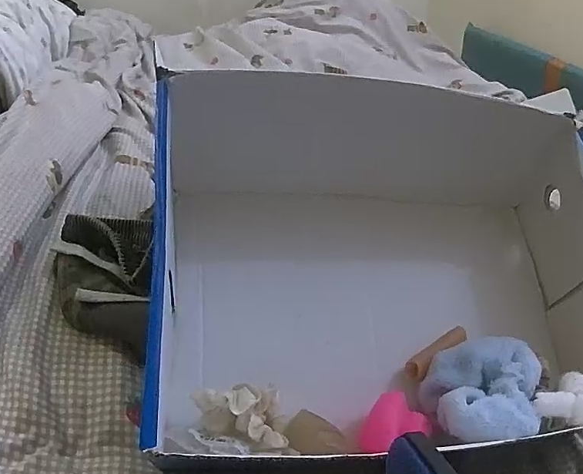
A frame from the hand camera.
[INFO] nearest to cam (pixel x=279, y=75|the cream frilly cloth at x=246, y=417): the cream frilly cloth at x=246, y=417
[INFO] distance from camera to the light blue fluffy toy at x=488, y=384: 28.6 cm
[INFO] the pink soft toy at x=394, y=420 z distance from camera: 26.7 cm
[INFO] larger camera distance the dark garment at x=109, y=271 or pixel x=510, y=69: pixel x=510, y=69
